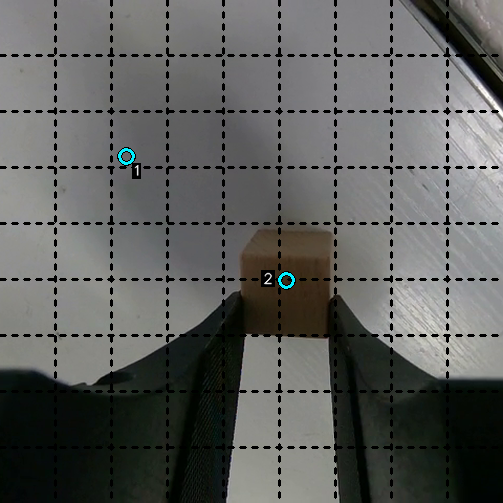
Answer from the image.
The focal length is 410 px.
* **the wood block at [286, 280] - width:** 3.0 centimetres.
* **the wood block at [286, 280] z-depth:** 13.9 centimetres.
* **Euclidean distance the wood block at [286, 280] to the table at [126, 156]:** 7.9 centimetres.
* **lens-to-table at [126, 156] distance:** 15.6 centimetres.
